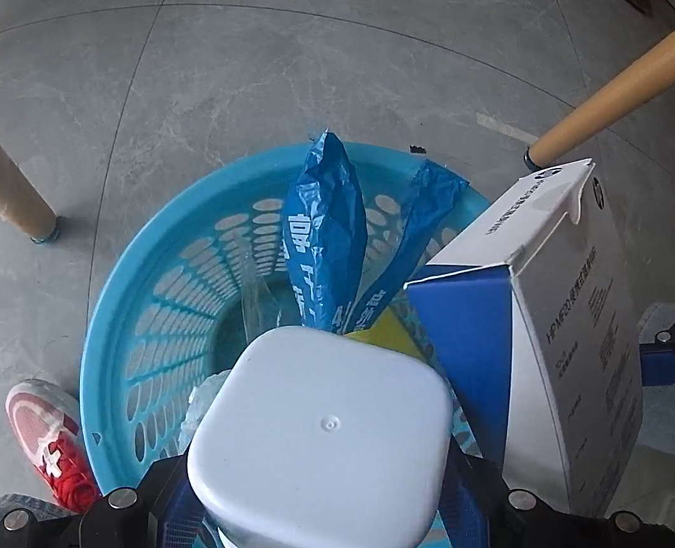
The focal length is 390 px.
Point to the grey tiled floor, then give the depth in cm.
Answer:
(190, 72), 42.2 cm

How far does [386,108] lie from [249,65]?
18.5 centimetres

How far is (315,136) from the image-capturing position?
0.444 m

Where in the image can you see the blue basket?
(140, 318)

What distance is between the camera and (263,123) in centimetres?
43.6

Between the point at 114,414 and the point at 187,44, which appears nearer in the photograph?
the point at 114,414

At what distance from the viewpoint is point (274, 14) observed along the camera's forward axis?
0.461 m

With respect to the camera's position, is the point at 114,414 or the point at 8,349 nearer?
the point at 114,414

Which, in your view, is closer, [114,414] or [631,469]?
[114,414]

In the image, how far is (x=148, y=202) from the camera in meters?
0.379

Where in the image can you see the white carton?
[568,318]

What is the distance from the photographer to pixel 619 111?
30.6 centimetres

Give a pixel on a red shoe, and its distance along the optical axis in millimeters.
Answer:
(48, 437), 264 millimeters

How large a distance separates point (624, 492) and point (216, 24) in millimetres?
1054

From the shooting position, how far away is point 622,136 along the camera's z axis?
596mm

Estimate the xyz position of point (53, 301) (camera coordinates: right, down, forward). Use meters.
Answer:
(-0.306, 0.018, 0.340)

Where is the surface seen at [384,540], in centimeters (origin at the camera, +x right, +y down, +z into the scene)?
(1.1, 5.5, 6.7)

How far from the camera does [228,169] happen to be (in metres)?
0.161

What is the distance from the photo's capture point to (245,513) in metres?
0.070

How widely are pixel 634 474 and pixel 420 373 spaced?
800 millimetres

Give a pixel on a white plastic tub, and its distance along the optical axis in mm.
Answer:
(322, 450), 83 mm
